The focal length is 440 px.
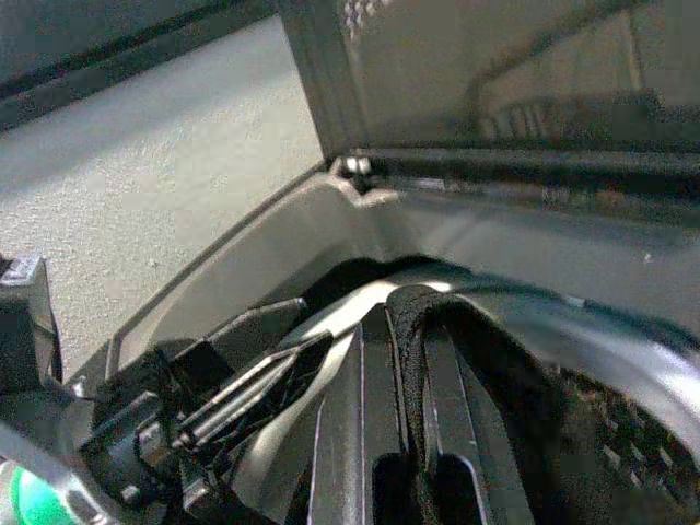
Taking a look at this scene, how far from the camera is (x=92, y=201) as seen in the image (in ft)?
1.508

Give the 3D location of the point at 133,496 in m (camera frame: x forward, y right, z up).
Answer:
(0.157, -0.077, -0.085)

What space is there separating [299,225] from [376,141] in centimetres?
11.0

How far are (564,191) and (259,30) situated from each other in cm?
42.1

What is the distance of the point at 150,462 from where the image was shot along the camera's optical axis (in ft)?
0.516

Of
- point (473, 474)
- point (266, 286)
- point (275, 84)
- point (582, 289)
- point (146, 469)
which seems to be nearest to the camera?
point (473, 474)

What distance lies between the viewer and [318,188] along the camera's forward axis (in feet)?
1.439

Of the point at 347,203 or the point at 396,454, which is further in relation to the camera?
the point at 347,203

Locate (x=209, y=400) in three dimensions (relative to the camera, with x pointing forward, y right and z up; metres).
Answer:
(0.165, -0.053, -0.054)

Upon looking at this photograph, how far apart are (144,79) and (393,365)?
0.494 m

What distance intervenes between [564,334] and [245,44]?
1.528 ft

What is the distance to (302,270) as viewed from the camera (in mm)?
444

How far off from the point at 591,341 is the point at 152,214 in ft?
1.459

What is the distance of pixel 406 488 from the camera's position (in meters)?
0.067

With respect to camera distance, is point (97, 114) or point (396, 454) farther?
point (97, 114)

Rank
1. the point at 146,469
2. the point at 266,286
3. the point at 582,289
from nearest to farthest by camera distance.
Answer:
the point at 146,469
the point at 582,289
the point at 266,286

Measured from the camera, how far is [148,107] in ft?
1.560

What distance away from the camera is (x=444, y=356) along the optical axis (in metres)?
0.082

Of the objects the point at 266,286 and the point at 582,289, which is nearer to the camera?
the point at 582,289

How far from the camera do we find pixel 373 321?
93 millimetres

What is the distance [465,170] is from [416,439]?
0.967 ft

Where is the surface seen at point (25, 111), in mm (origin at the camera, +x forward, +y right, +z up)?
(411, -302, 136)

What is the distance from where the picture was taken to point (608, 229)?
0.264 meters
